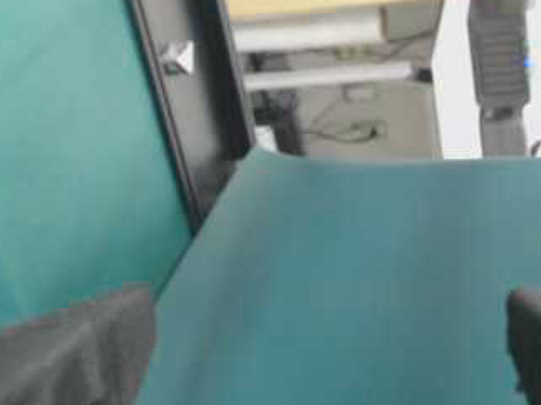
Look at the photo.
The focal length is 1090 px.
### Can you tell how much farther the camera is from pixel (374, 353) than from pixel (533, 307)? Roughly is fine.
58 cm

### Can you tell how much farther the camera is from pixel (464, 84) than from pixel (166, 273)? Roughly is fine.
121 cm

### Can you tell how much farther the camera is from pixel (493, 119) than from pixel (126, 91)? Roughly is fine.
128 cm

